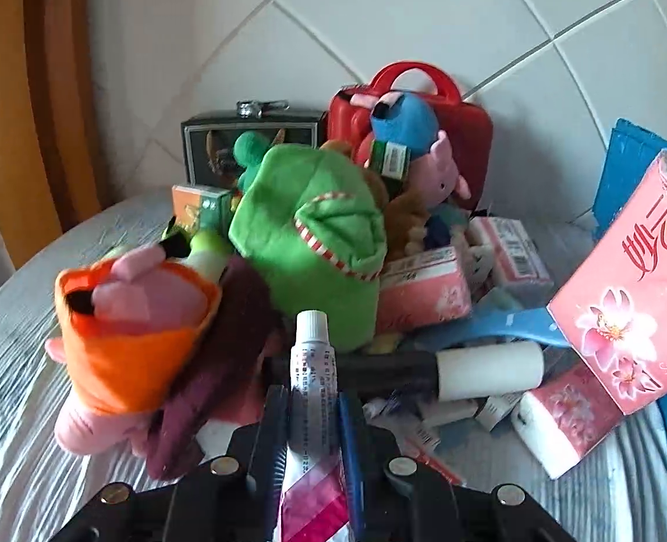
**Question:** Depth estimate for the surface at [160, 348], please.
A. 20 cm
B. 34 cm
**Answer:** A. 20 cm

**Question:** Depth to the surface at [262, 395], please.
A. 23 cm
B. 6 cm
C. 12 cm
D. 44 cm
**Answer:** A. 23 cm

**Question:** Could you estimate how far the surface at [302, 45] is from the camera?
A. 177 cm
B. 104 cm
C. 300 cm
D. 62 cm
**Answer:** D. 62 cm

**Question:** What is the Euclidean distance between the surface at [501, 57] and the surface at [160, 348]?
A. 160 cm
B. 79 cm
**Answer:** B. 79 cm

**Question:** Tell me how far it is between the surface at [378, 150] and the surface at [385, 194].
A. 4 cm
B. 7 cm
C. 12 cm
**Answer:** B. 7 cm

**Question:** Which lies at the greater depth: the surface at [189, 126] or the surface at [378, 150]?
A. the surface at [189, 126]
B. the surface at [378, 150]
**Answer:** A. the surface at [189, 126]

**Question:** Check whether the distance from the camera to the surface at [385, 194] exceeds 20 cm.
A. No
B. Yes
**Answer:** B. Yes

